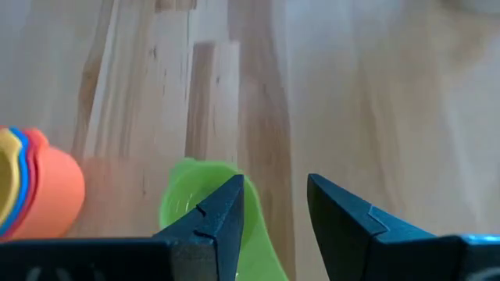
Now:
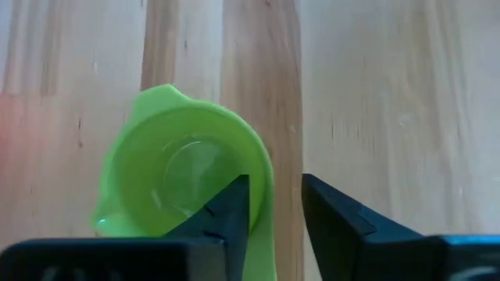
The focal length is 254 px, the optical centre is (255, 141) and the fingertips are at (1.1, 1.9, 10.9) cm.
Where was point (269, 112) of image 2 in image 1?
[270, 169]
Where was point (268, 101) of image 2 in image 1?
[269, 162]
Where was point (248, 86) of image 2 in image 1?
[255, 148]
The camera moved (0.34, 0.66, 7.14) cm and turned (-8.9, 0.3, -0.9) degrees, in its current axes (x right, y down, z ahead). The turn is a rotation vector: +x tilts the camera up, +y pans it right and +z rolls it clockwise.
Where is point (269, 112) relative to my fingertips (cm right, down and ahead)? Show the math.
In image 1: (270, 169)
Lens distortion: small
Without the rotation = (270, 169) rotated by (8.9, -0.3, 0.9) degrees = (268, 130)
Shift in y = 130 - 112 = 18 px
Pixels from centre = 130 - 141 = -11 px
Depth = (focal length * move down - pixels from centre * move ahead) / shift = (254 * 0.66 - (-11) * 7.14) / 18 = (167.64 - (-78.54)) / 18 = 246.18 / 18 = 13.7 cm
Right of the camera = (x - centre x) * depth / focal length = (269 - 255) * 13.7 / 254 = 0.8 cm
Down from the camera = (y - centre y) * depth / focal length = (112 - 141) * 13.7 / 254 = -1.6 cm
Offset = (right, down, depth) - fingertips = (0.8, -1.6, 13.7) - (1.1, 1.9, 10.9) = (-0.3, -3.5, 2.8) cm
Between the fingers? no
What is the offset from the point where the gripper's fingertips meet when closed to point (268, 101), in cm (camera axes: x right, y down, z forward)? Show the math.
In image 1: (269, 162)
Lens distortion: small
Without the rotation = (269, 162) rotated by (8.9, -0.3, 0.9) degrees = (268, 123)
Shift in y = 123 - 101 = 22 px
Pixels from centre = 123 - 141 = -18 px
Depth = (focal length * move down - pixels from centre * move ahead) / shift = (254 * 0.66 - (-18) * 7.14) / 22 = (167.64 - (-128.52)) / 22 = 296.16 / 22 = 13.5 cm
Right of the camera = (x - centre x) * depth / focal length = (268 - 255) * 13.5 / 254 = 0.7 cm
Down from the camera = (y - centre y) * depth / focal length = (101 - 141) * 13.5 / 254 = -2.1 cm
Offset = (right, down, depth) - fingertips = (0.7, -2.1, 13.5) - (1.1, 1.9, 10.9) = (-0.4, -4.0, 2.6) cm
Between the fingers? no
